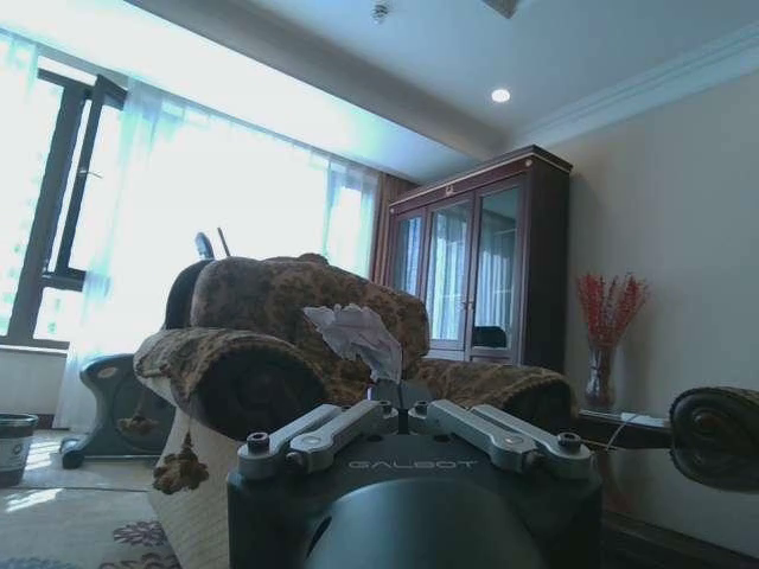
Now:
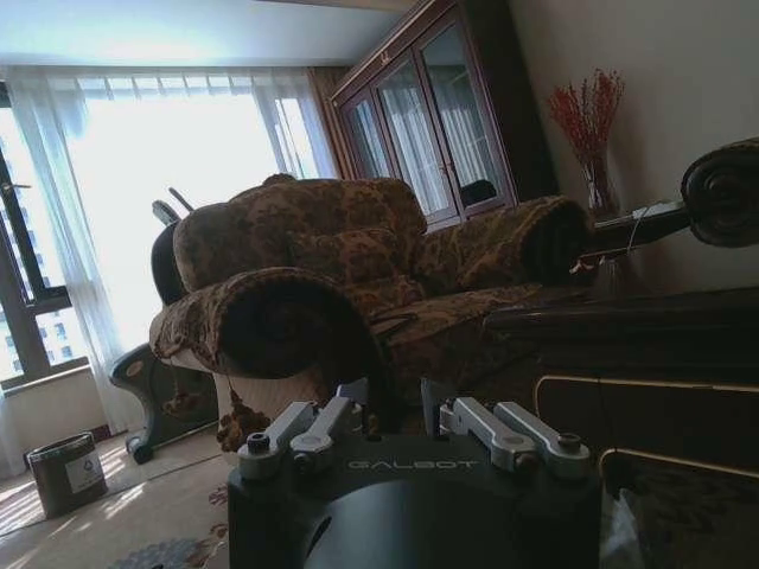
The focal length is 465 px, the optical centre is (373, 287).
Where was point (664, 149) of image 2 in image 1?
[671, 366]
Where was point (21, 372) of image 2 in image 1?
[5, 332]
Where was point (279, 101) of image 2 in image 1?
[344, 189]
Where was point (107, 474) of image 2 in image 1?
[29, 466]
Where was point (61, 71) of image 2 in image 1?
[175, 100]
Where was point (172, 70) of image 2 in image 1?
[266, 131]
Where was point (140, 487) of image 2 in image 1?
[54, 492]
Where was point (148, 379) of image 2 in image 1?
[115, 388]
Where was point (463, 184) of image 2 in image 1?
[478, 324]
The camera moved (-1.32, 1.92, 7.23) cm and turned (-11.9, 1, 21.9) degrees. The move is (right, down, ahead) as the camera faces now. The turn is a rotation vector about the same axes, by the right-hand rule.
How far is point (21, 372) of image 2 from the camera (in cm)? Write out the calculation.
Same point in image 1: (5, 332)
Lens distortion: small
Corrected for the turn = (5, 332) rotated by (11.9, -1, -21.9) degrees = (28, 371)
Shift in x = 28 − 21 = 7 px, too small to triangulate
Depth ≈ 269.8 cm
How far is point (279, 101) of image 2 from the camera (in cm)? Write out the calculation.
Same point in image 1: (344, 189)
Lens distortion: small
Corrected for the turn = (344, 189) rotated by (11.9, -1, -21.9) degrees = (278, 105)
Shift in y = 105 − 101 = 4 px, too small to triangulate
Depth ≈ 370.3 cm
